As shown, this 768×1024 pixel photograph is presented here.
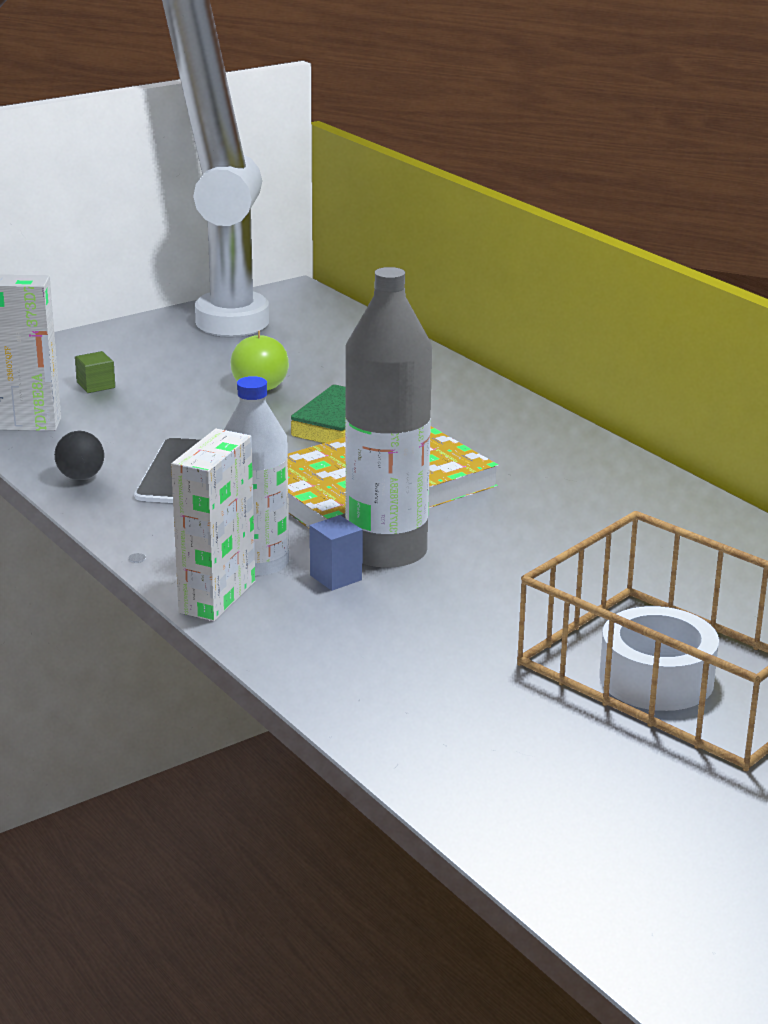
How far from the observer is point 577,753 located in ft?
5.14

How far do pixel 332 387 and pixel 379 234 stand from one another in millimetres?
371

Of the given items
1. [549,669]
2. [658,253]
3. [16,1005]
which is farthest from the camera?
[658,253]

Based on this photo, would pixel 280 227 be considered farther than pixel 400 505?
Yes

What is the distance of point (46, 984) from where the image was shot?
2432 millimetres

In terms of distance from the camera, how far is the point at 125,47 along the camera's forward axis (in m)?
5.48

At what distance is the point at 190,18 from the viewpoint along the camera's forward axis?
226.1 centimetres

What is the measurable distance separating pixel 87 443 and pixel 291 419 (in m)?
0.26

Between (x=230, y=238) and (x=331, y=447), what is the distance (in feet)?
1.53

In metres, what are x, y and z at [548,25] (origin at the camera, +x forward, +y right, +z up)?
(4.937, 0.459, 1.357)

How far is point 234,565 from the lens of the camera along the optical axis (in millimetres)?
1777

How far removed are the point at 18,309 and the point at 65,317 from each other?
0.36m

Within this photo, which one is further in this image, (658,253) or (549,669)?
(658,253)

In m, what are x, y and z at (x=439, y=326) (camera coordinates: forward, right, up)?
(2.433, 0.076, 0.255)

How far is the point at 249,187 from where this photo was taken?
7.696ft

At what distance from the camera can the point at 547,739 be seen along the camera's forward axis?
5.197 ft

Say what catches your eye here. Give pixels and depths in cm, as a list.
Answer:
- block (95,372): 225.1 cm

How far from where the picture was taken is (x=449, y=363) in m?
2.36
